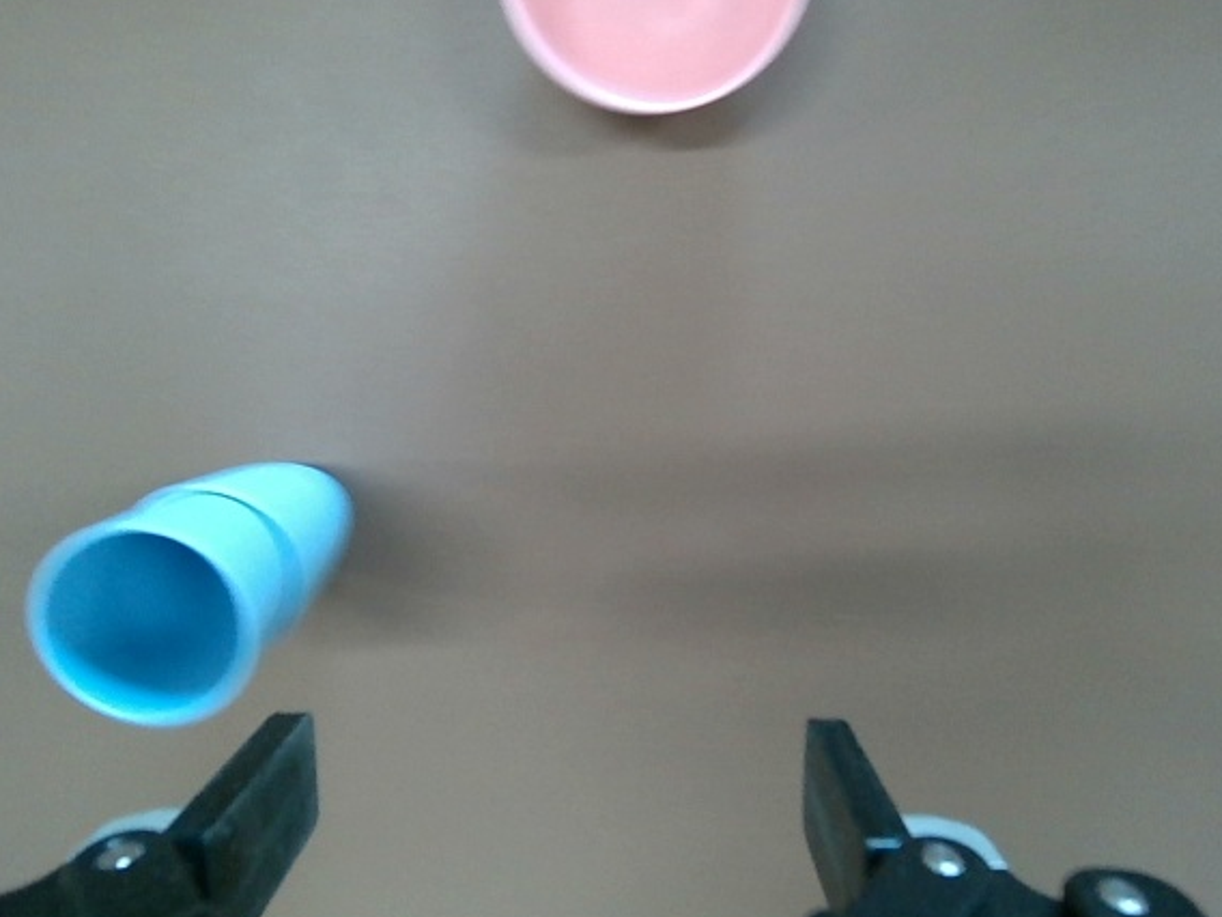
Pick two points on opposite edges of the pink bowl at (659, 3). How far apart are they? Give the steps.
Real span ~ 13.0 cm
Edges: (506, 15), (801, 15)
Span in the image = 801 - 506 = 295 px
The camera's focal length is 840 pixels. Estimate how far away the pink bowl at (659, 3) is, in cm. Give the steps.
Distance from the camera = focal length * real span / span in the image = 840 * 13.0 / 295 = 37.0 cm
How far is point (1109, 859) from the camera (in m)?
0.492
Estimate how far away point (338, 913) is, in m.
0.493
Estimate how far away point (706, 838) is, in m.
0.487
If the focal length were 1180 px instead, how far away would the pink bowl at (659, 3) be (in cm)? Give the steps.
Distance from the camera = focal length * real span / span in the image = 1180 * 13.0 / 295 = 52.0 cm
